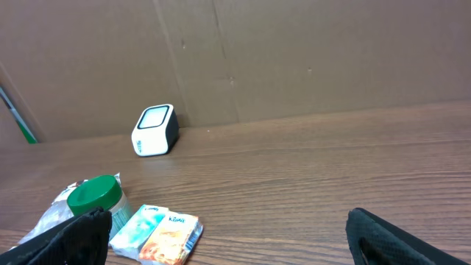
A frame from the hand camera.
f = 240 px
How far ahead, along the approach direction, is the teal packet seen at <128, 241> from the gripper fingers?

0.148m

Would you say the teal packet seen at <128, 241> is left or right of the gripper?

left

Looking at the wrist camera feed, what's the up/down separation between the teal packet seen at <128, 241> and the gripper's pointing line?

0.188m down

